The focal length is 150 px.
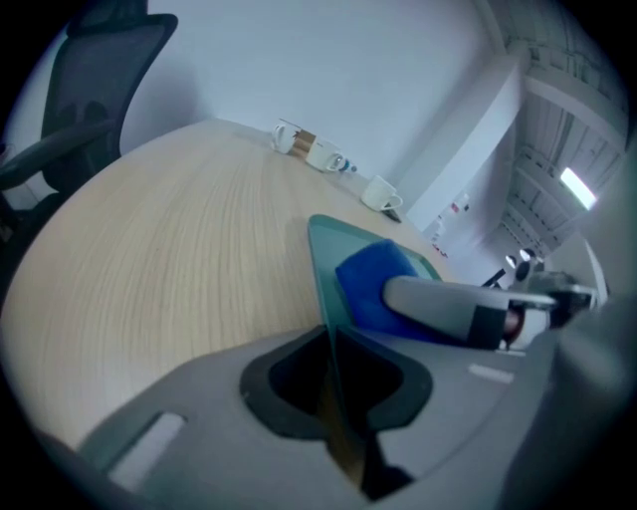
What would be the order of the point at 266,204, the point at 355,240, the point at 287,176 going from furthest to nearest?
1. the point at 287,176
2. the point at 355,240
3. the point at 266,204

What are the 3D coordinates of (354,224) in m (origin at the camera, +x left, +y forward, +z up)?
(-0.065, 0.287, 0.058)

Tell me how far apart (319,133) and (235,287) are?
892 millimetres

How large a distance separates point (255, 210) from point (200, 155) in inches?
7.18

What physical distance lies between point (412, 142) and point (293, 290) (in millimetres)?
1312

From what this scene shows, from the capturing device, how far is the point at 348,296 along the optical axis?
0.115m

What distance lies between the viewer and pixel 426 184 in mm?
935

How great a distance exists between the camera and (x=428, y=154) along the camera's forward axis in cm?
89.4

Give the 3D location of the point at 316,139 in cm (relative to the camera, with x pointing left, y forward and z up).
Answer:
(1.8, 39.8, 35.3)

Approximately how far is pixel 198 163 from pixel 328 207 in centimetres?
23.9

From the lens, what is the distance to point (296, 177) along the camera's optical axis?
1.019 ft

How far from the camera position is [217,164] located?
199mm

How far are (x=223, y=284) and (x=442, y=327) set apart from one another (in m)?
0.139

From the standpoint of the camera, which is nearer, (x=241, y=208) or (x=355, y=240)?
(x=241, y=208)

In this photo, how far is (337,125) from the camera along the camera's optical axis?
0.666m

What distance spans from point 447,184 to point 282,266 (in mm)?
1436

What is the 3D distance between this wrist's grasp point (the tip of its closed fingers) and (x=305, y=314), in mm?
22

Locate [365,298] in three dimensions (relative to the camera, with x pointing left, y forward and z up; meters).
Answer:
(-0.032, 0.106, -0.033)

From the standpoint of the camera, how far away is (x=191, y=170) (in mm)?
157

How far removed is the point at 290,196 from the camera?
235 millimetres

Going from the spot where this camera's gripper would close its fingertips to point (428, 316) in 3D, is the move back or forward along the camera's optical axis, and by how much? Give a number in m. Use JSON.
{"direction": "back", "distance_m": 0.041}

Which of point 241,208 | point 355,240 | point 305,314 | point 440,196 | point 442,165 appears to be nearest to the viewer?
point 305,314

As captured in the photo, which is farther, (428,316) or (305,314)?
(305,314)

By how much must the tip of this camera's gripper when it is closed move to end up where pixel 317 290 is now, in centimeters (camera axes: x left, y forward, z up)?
(1.2, 2.4, 2.0)

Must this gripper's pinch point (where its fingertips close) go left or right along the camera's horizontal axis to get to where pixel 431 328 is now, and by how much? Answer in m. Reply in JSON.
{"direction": "right", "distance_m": 0.052}

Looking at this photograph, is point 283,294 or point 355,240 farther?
point 355,240

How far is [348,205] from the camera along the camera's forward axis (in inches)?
13.73
